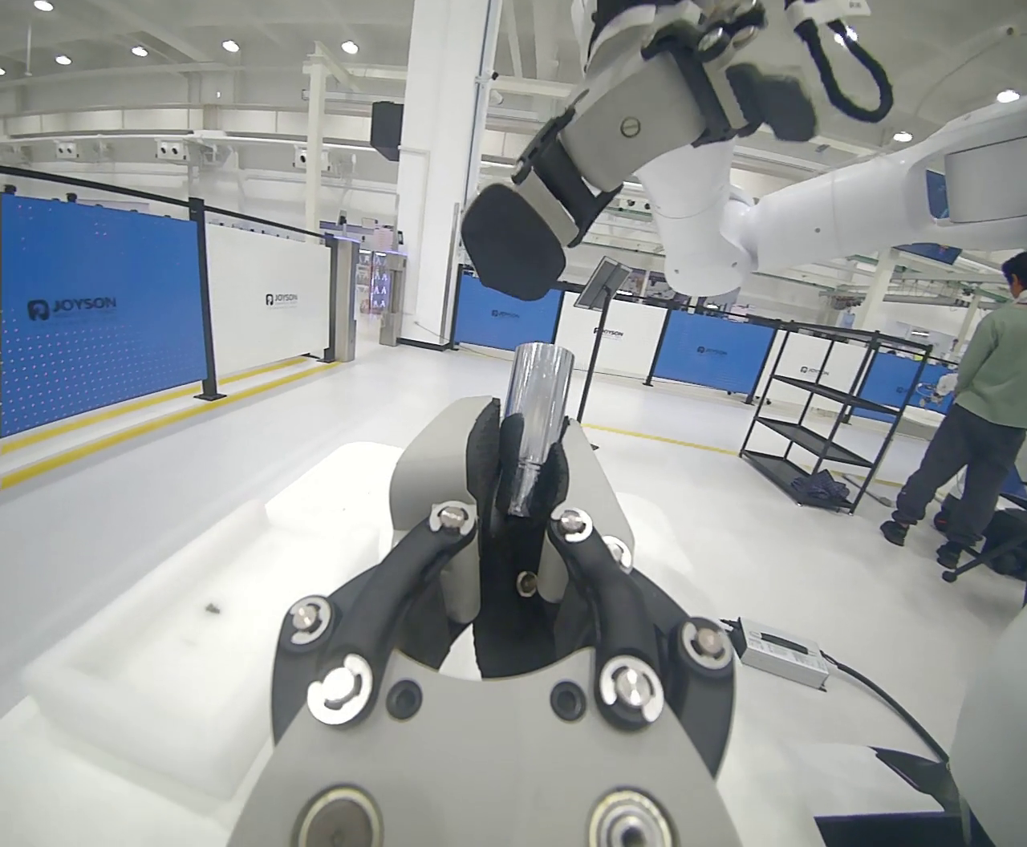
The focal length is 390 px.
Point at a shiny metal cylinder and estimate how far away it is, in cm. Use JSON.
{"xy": [540, 378], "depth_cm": 11.4}
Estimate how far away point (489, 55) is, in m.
4.058
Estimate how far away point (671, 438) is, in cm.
318.4
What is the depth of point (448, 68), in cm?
402.1
